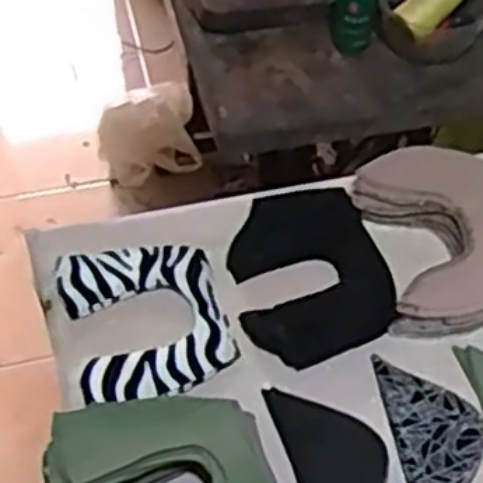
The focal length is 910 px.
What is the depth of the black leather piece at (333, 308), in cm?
79.2
